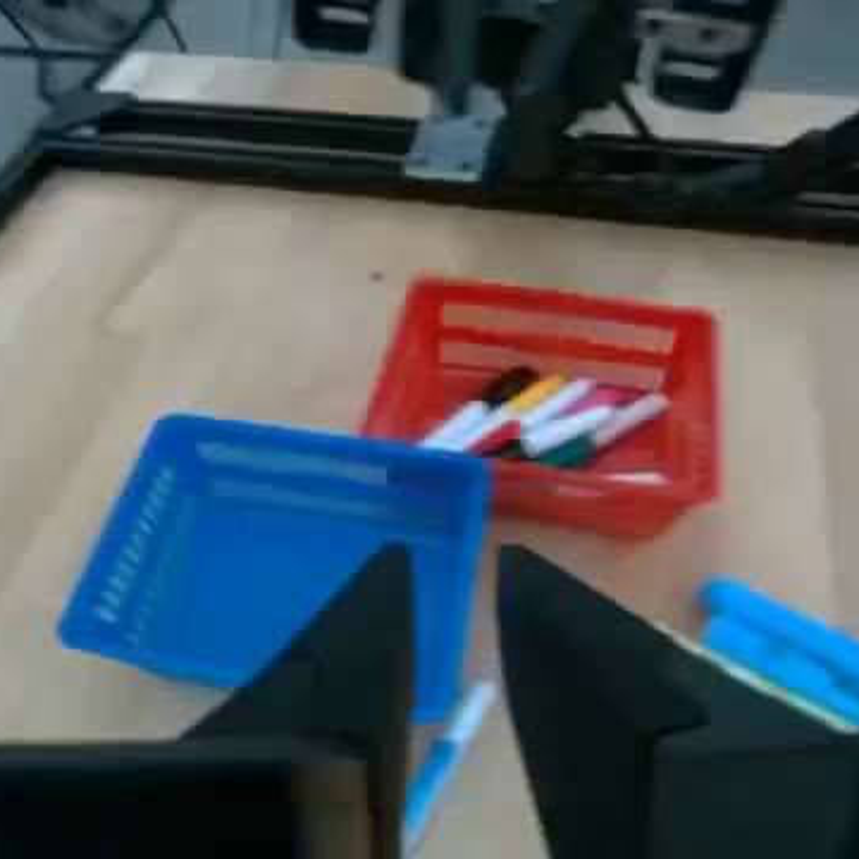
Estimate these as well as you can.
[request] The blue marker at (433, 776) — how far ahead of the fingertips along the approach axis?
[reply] 14.8 cm.
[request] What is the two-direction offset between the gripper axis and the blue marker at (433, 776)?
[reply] 1.3 cm right and 17.9 cm down.
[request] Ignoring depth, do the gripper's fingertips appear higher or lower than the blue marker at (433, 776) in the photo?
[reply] Higher.
